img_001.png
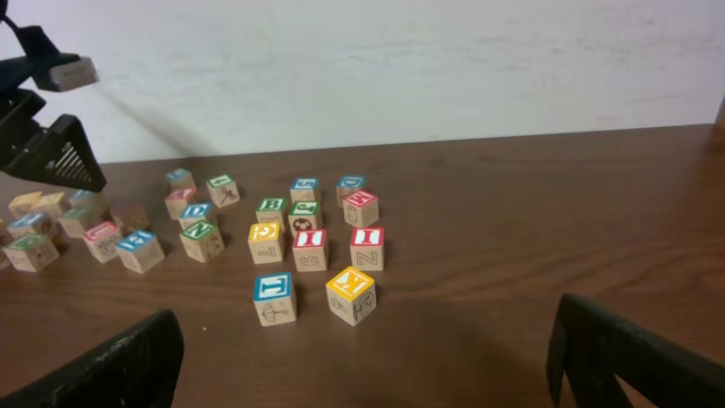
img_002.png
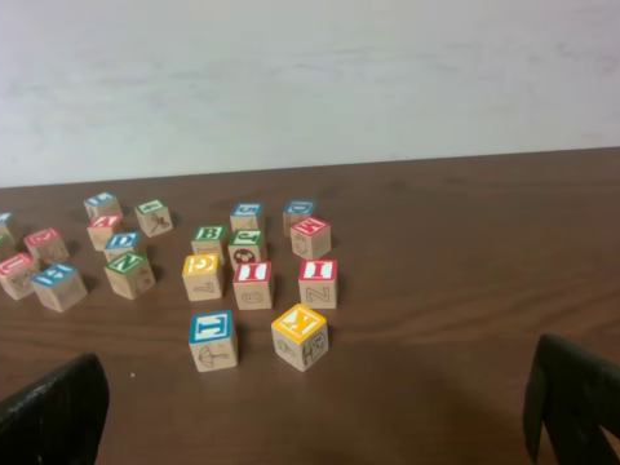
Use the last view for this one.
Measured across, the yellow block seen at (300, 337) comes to forty-three millimetres.
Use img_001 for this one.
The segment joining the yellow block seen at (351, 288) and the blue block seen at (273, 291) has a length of sixty-four millimetres.
